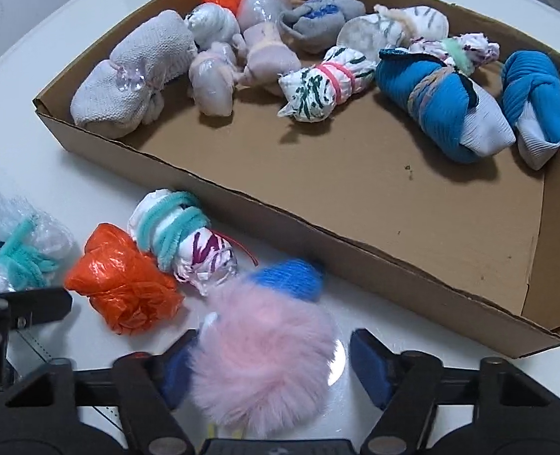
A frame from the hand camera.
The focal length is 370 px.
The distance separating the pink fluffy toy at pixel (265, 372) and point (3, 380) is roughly 11cm.
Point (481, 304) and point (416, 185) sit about 9cm from each other.
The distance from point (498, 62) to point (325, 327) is 27cm.
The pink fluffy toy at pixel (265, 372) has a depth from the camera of 12cm.
